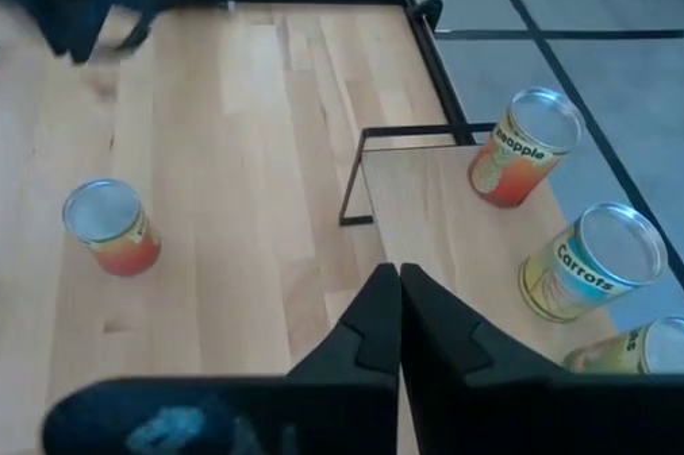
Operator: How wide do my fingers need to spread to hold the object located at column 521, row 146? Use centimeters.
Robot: around 6.3 cm
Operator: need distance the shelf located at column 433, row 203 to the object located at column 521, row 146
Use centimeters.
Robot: around 9.8 cm
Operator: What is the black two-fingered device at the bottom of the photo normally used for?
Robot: Gripping and picking up objects
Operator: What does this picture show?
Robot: A black gripper is held over a light wooden surface with one can on the left and three more cans on a raised wooden platform at the right.
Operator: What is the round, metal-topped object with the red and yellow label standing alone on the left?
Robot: It is a food can.
